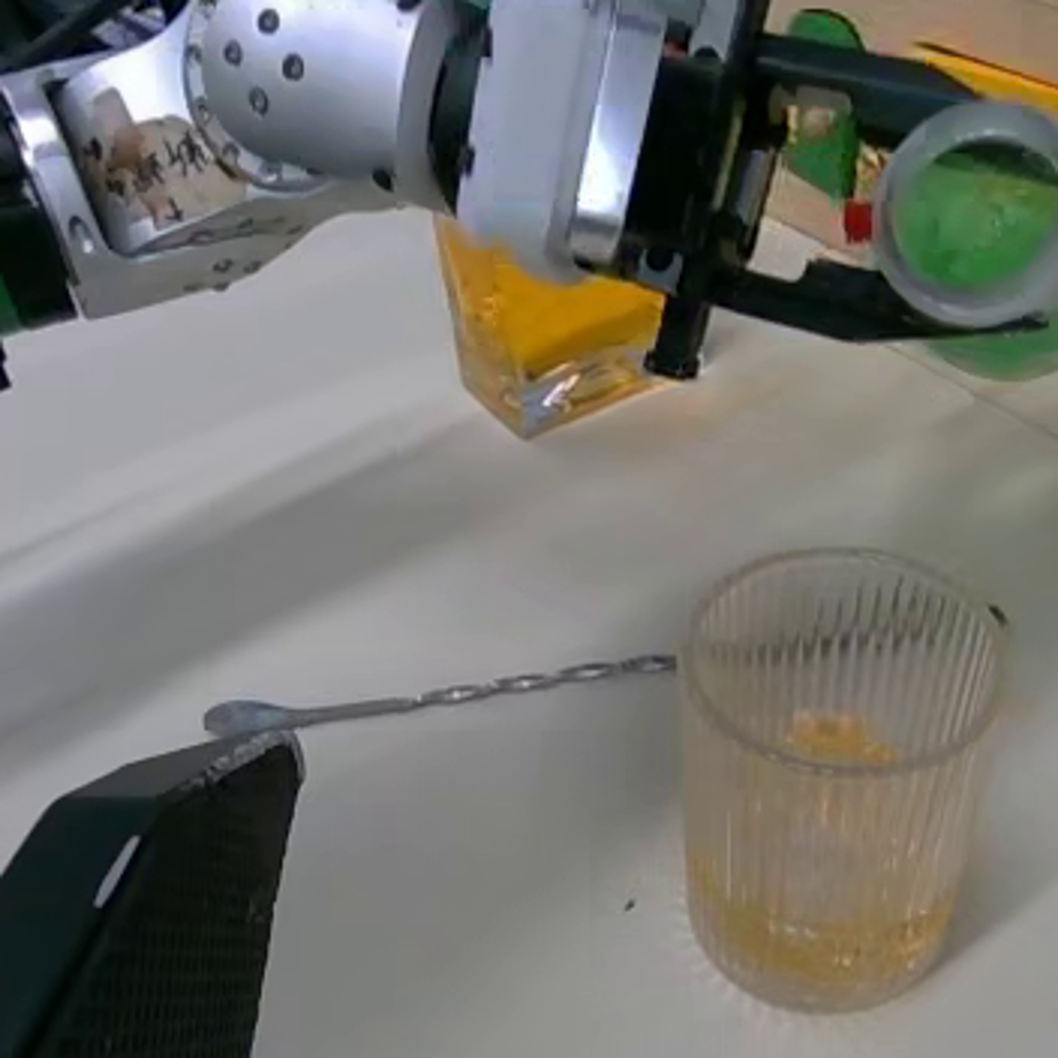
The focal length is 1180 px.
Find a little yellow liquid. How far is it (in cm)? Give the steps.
Position in the image: (551, 353)
Edges: (452, 316), (650, 386)
Size in the image = sqrt((650 - 452)^2 + (386 - 316)^2) = 210 px
Actual size ≈ 8.2 cm
Distance from the camera = focal length * actual size / size in the image = 1180 * 8.2 / 210 = 46.1 cm
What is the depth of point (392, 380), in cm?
49.0
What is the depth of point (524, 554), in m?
0.41
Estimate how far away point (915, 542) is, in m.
0.40
